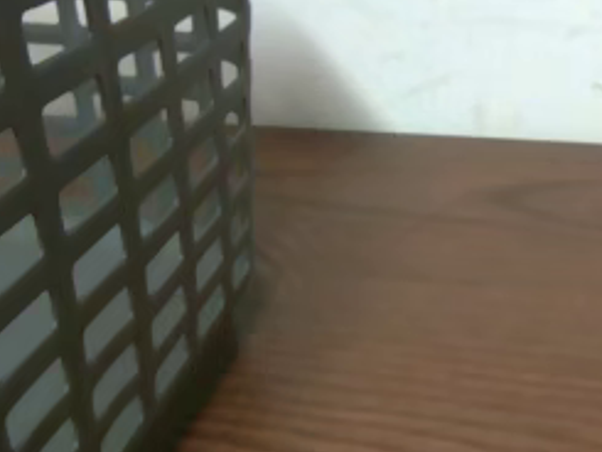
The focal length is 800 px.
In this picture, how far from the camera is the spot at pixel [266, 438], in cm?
34.8 centimetres
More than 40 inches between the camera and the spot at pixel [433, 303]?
no
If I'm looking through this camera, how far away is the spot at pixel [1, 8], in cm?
19.2 centimetres
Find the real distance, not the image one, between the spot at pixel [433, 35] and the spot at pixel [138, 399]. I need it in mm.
365 millimetres
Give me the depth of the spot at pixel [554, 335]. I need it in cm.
38.5 centimetres
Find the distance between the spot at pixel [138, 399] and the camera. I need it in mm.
302 millimetres
